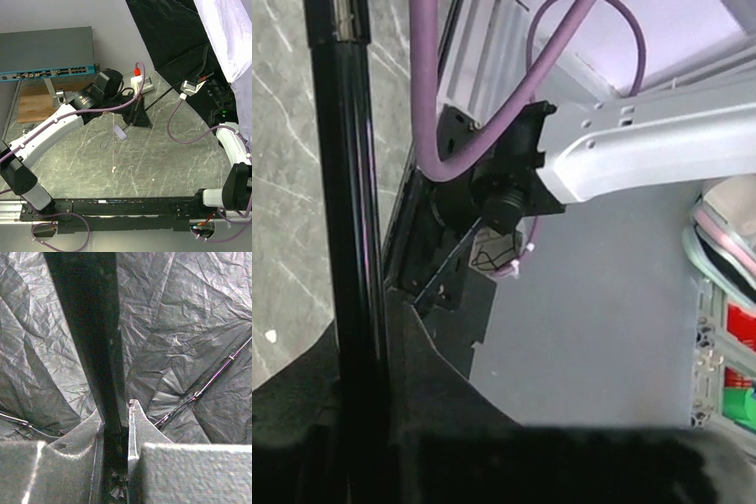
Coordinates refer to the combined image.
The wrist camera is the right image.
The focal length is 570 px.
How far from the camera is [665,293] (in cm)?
81.2

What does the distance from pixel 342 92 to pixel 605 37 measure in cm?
71.6

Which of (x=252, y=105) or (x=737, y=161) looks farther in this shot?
(x=252, y=105)

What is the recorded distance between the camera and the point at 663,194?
851 millimetres

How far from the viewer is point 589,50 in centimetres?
75.8

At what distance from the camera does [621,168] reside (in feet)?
1.37

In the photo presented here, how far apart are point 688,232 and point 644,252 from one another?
0.09 m

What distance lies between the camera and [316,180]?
46.9 centimetres

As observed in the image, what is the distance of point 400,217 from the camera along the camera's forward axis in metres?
0.53

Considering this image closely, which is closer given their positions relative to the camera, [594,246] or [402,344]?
[402,344]

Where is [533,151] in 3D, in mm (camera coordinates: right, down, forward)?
(21, -75, 436)

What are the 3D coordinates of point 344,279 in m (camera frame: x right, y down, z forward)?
(-0.025, 0.004, 0.086)

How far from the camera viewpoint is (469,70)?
2.032ft

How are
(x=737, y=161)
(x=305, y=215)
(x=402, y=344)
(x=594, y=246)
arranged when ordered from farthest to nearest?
(x=594, y=246) → (x=305, y=215) → (x=737, y=161) → (x=402, y=344)

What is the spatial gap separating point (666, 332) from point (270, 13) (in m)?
0.61

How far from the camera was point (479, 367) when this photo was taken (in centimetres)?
55.9

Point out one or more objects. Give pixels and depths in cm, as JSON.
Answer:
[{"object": "shaft", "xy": [344, 163], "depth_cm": 8.2}]

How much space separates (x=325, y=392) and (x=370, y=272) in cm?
1.9
